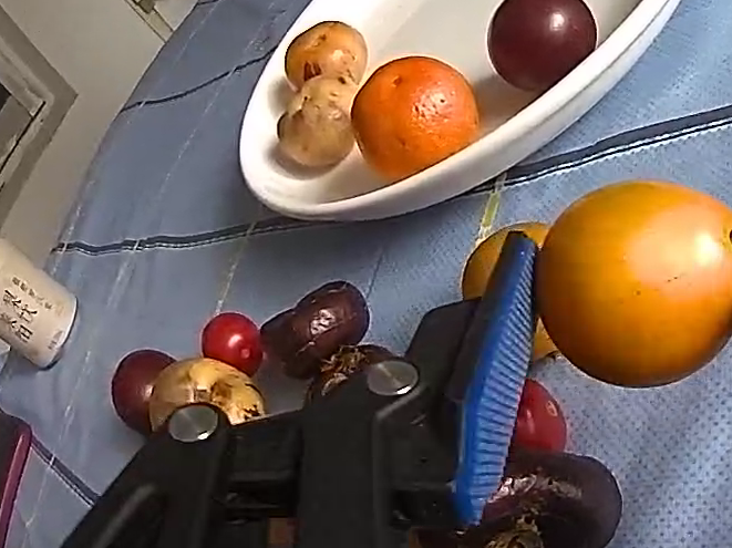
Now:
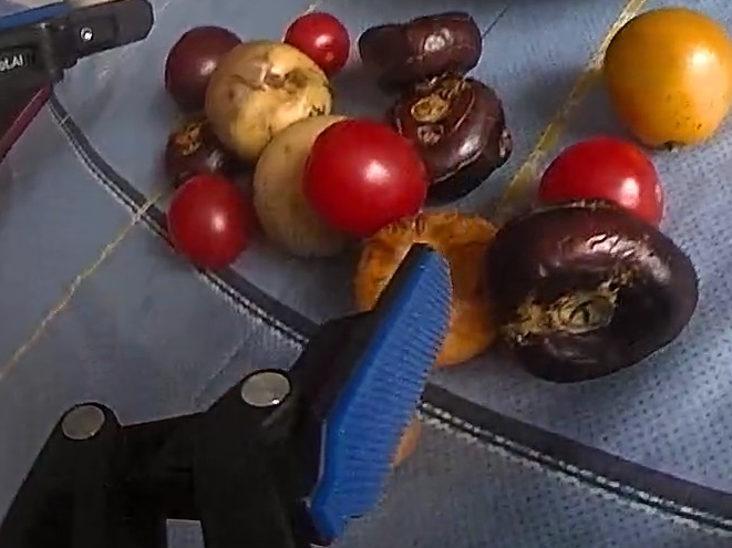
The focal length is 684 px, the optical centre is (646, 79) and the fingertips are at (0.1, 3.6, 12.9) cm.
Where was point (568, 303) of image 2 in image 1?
[498, 544]
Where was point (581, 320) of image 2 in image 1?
out of view
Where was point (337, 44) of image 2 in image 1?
[248, 340]
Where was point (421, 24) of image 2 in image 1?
[305, 307]
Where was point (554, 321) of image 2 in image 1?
out of view
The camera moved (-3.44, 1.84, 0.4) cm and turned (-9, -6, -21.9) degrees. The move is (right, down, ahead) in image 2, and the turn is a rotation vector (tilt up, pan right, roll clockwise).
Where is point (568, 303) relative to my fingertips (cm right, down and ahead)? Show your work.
In image 1: (498, 544)
Lens distortion: too large to triangulate
Estimated depth ≈ 13.3 cm
Right of the camera ≈ -1.6 cm
Down from the camera ≈ 4.5 cm
Offset = (right, down, depth) − fingertips = (-1.6, 4.5, 13.3) − (0.1, 3.6, 12.9) = (-1.7, 0.9, 0.4) cm
Would closing now pinch that exact spot? yes
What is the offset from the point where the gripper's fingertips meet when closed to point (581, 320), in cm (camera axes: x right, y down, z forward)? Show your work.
In image 1: out of view, so can't triangulate
Estimated depth ≈ 13.5 cm
Right of the camera ≈ -1.3 cm
Down from the camera ≈ 5.0 cm
Offset = (right, down, depth) − fingertips = (-1.3, 5.0, 13.5) − (0.1, 3.6, 12.9) = (-1.4, 1.4, 0.6) cm
Would closing now pinch that exact spot? maybe
